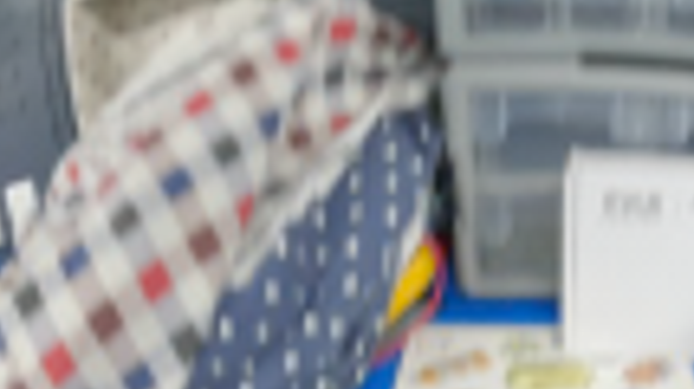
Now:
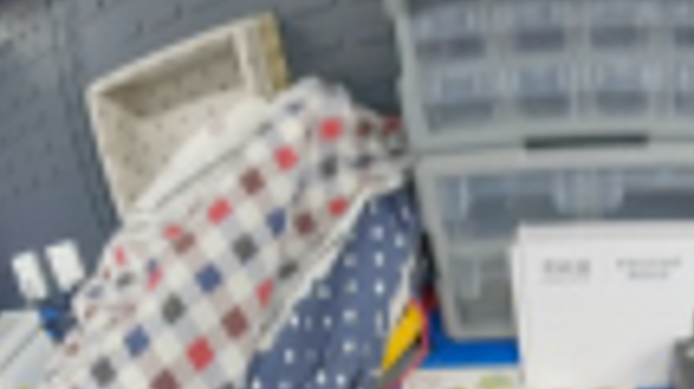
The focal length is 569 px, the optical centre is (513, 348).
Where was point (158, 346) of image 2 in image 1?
[102, 269]
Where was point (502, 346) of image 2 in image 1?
[529, 305]
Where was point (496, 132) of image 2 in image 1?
[548, 42]
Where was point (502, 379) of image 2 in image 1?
[531, 342]
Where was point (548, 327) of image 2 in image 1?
[599, 277]
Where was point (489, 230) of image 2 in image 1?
[525, 162]
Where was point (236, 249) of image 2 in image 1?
[215, 151]
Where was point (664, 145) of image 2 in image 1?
out of view
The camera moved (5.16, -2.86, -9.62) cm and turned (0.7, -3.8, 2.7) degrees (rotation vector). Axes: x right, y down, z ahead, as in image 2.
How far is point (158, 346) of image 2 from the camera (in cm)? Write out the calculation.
In image 1: (102, 269)
Lens distortion: too large to triangulate
Depth by eye ~ 35.0 cm
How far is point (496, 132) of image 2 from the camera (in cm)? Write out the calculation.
In image 1: (548, 42)
Lens distortion: too large to triangulate
Depth by eye ~ 44.1 cm
